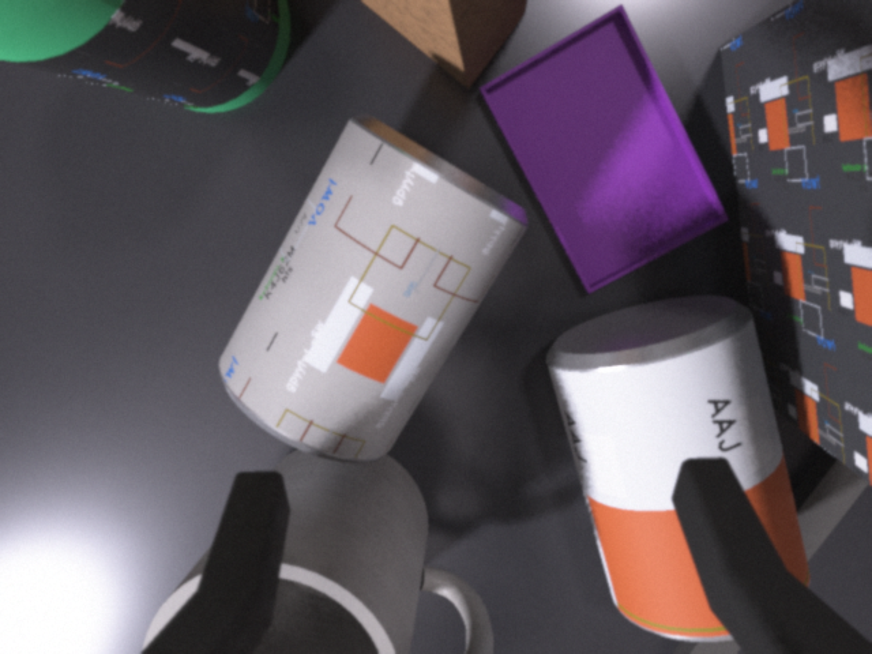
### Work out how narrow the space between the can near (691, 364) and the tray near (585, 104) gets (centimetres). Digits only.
1

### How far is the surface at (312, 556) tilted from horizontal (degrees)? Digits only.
89

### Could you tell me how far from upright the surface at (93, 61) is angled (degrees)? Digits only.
0

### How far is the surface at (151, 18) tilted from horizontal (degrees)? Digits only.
90

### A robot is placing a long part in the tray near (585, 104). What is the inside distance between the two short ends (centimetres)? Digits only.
9

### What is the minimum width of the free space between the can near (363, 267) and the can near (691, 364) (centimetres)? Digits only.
3

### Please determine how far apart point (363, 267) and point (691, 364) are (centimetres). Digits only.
11

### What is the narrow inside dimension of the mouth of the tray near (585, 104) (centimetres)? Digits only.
6

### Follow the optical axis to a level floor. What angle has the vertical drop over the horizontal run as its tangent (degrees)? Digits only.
78

